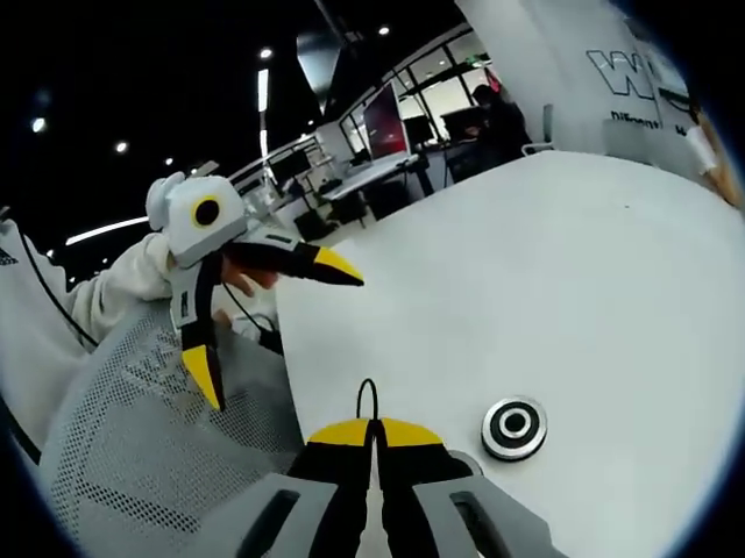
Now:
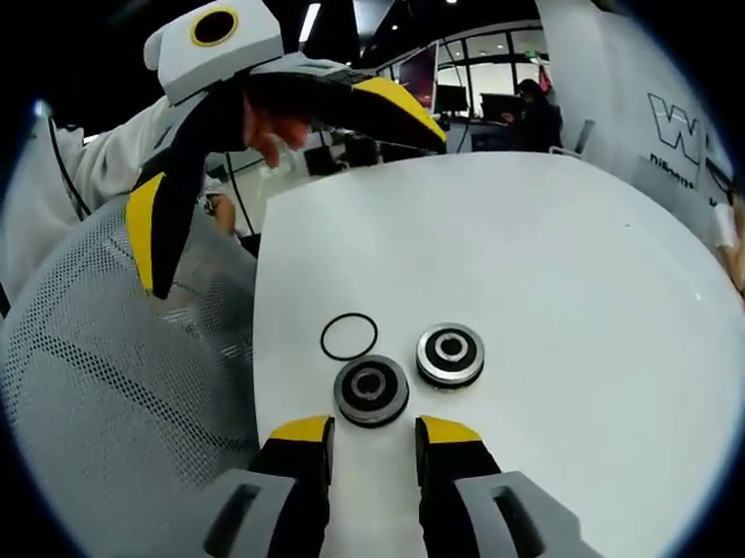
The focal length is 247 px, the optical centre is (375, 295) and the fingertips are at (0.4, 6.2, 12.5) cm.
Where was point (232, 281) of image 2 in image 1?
[263, 387]
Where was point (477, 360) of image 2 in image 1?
[541, 428]
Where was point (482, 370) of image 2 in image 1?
[546, 432]
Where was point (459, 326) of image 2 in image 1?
[518, 397]
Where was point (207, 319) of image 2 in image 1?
[253, 434]
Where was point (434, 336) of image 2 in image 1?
[497, 415]
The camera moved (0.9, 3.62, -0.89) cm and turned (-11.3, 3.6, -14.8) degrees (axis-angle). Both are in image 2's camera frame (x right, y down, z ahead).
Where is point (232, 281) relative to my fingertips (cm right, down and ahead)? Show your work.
Same point in image 1: (263, 387)
Lens distortion: too large to triangulate
Depth ≈ 24.9 cm
Right of the camera ≈ -16.4 cm
Down from the camera ≈ -1.6 cm
Offset = (right, down, depth) - fingertips = (-16.4, -1.6, 24.9) - (0.4, 6.2, 12.5) = (-16.8, -7.8, 12.4) cm
Between the fingers? no
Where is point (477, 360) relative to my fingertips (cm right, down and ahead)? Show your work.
Same point in image 1: (541, 428)
Lens distortion: too large to triangulate
Depth ≈ 13.1 cm
Right of the camera ≈ 5.9 cm
Down from the camera ≈ 3.8 cm
Offset = (right, down, depth) - fingertips = (5.9, 3.8, 13.1) - (0.4, 6.2, 12.5) = (5.5, -2.4, 0.6) cm
Between the fingers? no
